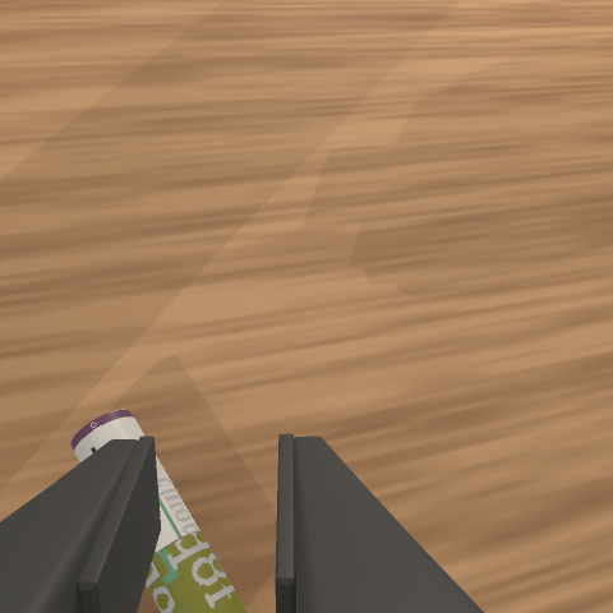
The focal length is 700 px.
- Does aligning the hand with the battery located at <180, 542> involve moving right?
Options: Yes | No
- No
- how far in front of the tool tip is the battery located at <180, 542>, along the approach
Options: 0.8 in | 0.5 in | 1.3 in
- 1.3 in
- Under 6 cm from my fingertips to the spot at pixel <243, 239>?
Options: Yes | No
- No
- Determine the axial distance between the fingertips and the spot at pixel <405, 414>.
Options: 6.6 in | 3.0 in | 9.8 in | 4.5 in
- 3.0 in
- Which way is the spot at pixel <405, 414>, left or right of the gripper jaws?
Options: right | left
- right
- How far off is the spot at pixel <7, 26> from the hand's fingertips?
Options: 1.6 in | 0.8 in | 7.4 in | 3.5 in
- 7.4 in
